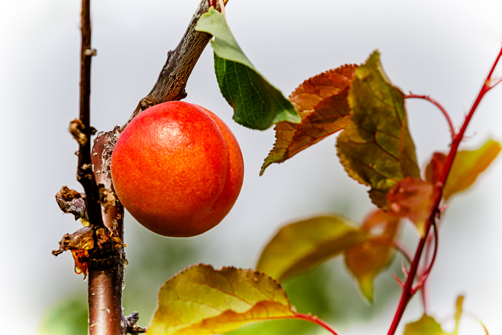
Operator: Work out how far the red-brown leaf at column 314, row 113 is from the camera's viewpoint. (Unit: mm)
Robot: 190 mm
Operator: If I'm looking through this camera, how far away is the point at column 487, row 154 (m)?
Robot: 0.162 m
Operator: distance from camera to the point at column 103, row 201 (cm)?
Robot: 19.1 cm
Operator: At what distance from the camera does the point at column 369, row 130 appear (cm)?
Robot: 16.2 cm
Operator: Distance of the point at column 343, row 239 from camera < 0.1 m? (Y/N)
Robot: N
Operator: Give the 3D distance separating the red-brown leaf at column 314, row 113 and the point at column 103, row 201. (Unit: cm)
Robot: 7.8 cm
